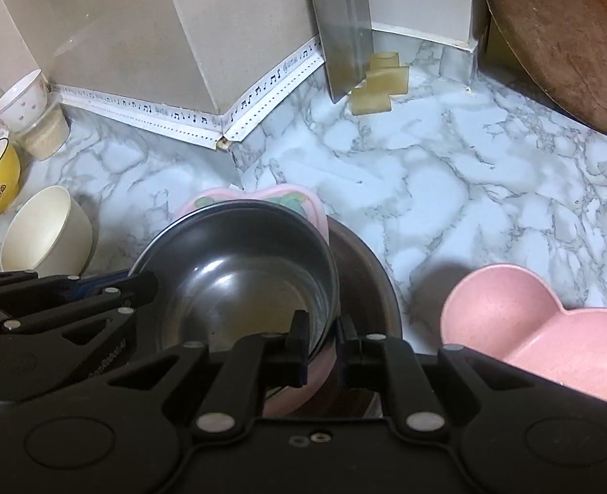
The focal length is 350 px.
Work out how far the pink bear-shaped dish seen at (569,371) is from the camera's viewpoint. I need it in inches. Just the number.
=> 6.5
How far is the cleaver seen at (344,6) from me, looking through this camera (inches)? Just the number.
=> 12.3
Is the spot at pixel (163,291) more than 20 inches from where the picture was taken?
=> No
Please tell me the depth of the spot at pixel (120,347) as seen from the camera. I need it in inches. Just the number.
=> 4.5
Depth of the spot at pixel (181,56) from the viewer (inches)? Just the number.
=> 9.3
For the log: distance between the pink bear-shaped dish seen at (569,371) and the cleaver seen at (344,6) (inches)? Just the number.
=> 15.1
